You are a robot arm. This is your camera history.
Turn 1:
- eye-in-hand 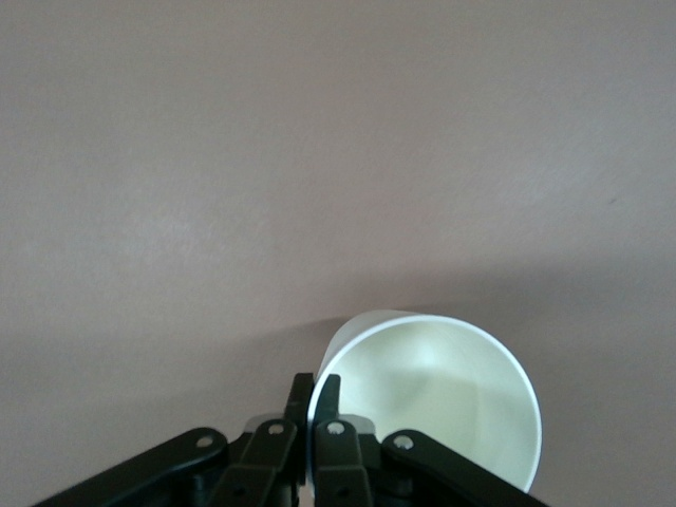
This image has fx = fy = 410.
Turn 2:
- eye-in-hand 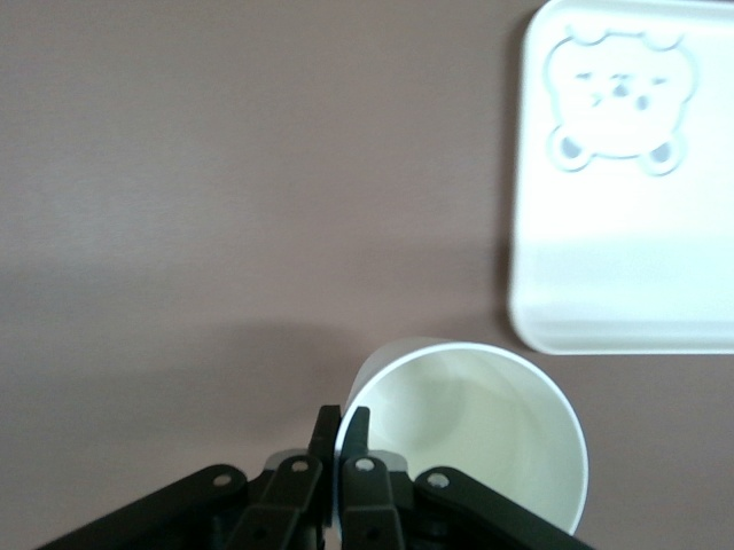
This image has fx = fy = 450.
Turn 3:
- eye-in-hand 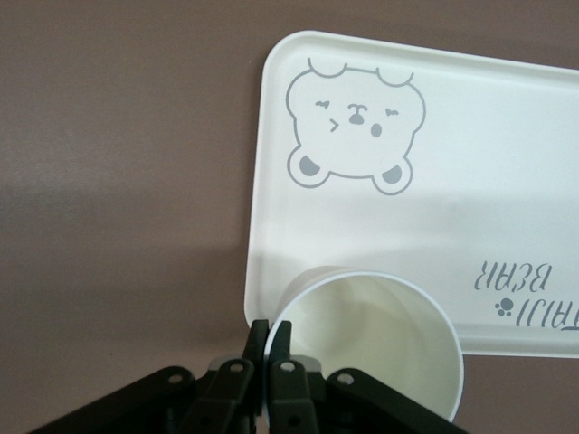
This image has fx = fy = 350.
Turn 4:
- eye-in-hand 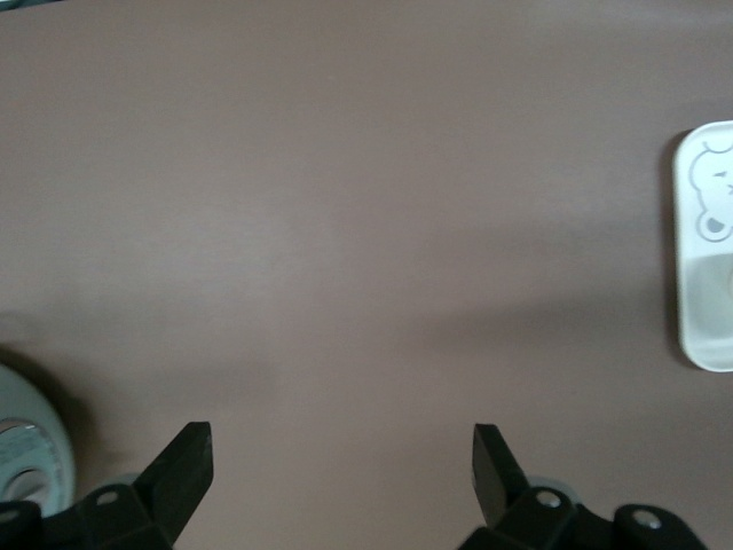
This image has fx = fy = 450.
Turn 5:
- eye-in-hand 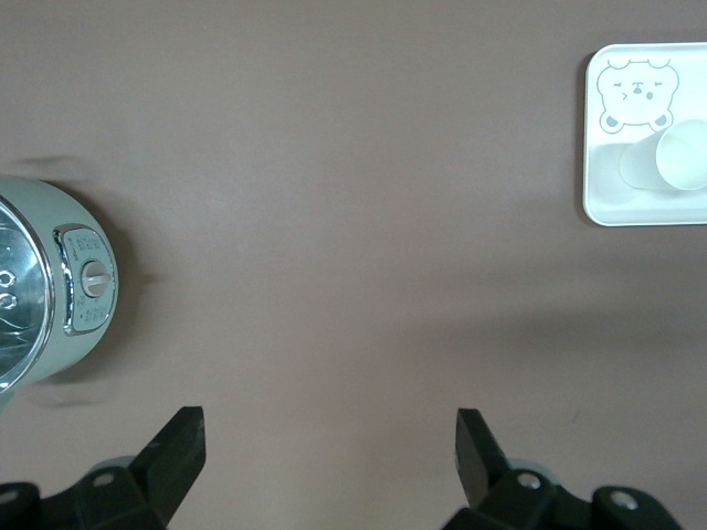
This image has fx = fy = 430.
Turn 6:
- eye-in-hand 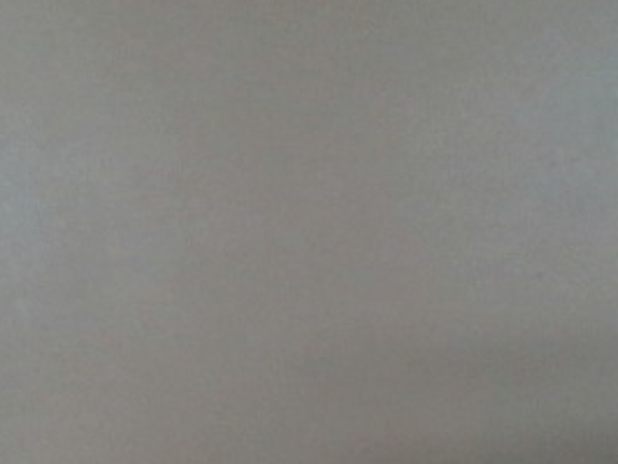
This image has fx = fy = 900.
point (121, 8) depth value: 592mm.
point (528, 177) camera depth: 612mm.
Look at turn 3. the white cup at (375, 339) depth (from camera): 202mm.
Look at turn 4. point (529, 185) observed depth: 407mm.
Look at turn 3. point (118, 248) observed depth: 243mm.
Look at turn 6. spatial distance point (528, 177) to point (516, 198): 15mm.
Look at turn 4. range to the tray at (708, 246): 398mm.
